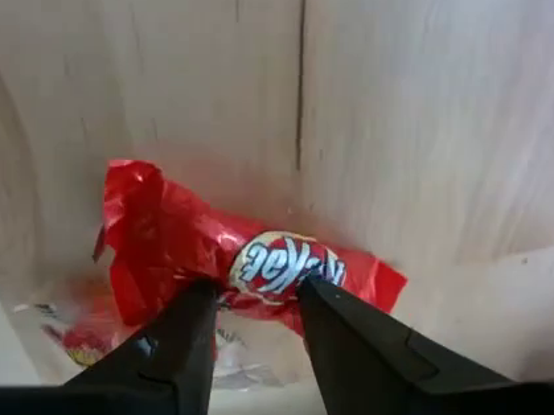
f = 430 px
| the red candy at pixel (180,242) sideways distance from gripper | left by 2.1 cm |
